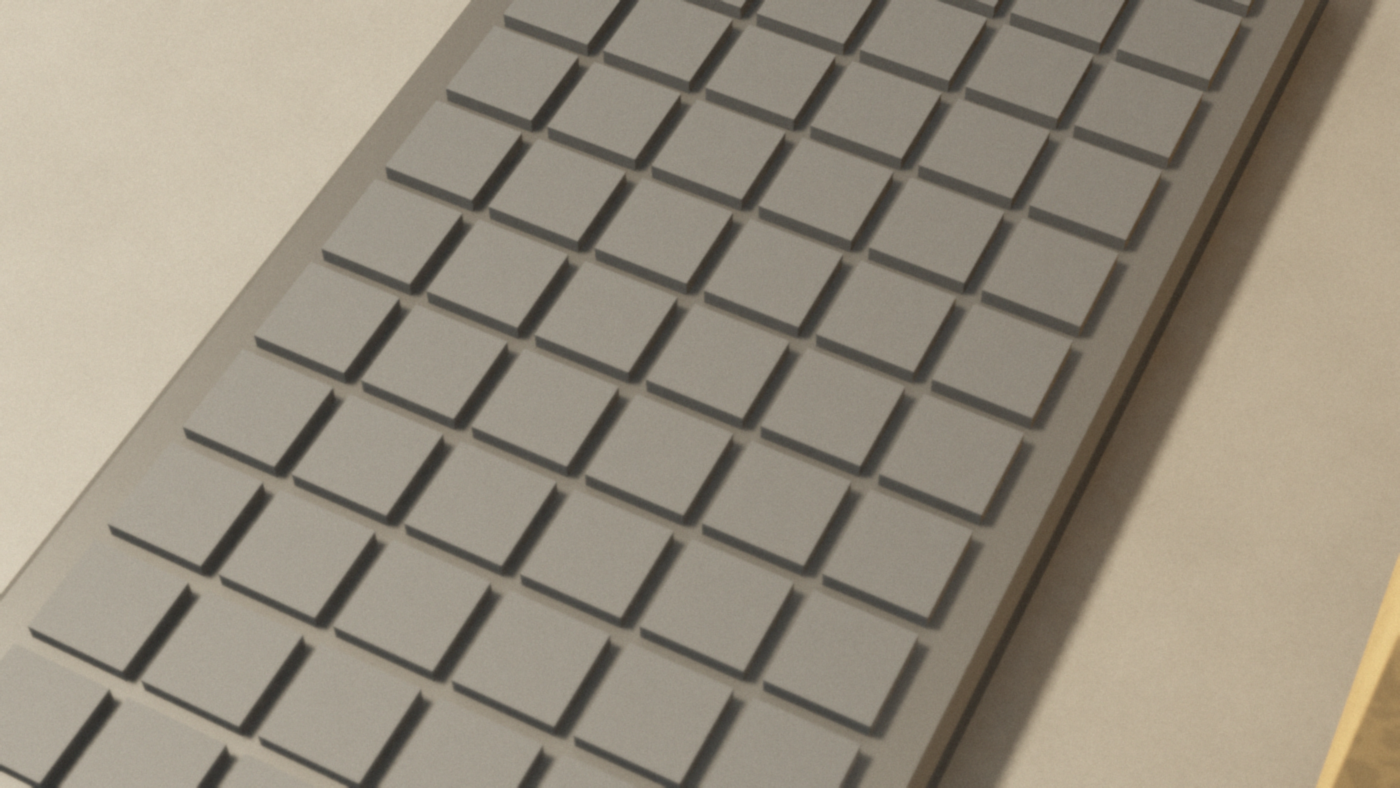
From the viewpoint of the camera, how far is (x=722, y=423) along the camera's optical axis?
355 millimetres

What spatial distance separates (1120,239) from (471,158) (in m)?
0.10

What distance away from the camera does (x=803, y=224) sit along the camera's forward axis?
375 mm

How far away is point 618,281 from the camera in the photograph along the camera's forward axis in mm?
368

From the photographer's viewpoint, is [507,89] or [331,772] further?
[507,89]

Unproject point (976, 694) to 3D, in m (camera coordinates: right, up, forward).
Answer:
(0.039, -0.042, 0.334)

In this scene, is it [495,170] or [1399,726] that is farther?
[495,170]

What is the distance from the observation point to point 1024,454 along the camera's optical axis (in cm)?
35.1

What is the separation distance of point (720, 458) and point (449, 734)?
5.8 cm

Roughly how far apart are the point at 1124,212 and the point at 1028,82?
0.03m

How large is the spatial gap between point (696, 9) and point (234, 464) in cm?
11.3

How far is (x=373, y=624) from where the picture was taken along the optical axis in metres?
0.33

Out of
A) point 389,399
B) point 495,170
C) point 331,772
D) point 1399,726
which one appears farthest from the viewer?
point 495,170

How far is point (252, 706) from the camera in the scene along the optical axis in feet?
1.06

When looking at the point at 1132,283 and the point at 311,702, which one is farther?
the point at 1132,283

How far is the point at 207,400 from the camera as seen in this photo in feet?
1.17

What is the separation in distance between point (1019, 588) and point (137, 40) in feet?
0.62

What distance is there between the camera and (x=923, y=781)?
322 millimetres

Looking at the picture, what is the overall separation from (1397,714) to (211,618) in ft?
0.53

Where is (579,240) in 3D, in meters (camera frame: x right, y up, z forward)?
(-0.019, 0.024, 0.373)

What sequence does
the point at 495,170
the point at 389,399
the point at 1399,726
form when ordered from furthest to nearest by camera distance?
1. the point at 495,170
2. the point at 389,399
3. the point at 1399,726

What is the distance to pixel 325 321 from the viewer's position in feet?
1.19

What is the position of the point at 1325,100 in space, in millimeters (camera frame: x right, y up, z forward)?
(107, 50, 411)
